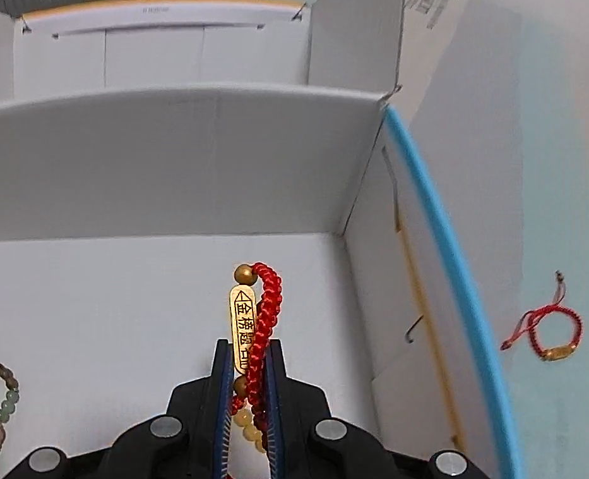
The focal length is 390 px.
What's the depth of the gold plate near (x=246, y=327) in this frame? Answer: About 11.8 centimetres.
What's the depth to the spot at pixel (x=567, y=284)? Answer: About 29.9 centimetres.
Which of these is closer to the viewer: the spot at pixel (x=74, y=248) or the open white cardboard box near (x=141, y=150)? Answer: The open white cardboard box near (x=141, y=150).
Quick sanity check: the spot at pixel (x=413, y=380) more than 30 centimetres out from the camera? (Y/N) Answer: N.
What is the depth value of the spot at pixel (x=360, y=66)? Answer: About 24.8 centimetres.
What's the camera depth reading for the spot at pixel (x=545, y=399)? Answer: About 22.6 centimetres.
